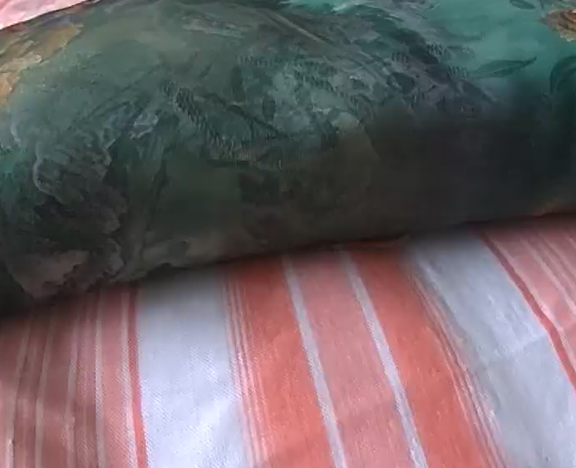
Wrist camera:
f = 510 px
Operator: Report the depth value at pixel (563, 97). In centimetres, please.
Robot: From the lens, pixel (563, 97) is about 12.8 centimetres away.
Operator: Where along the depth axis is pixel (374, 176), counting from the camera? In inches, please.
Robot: In camera coordinates, pixel (374, 176) has a depth of 5.0 inches.
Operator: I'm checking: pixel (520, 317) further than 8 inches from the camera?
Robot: no
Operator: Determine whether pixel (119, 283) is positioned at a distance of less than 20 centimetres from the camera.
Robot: yes
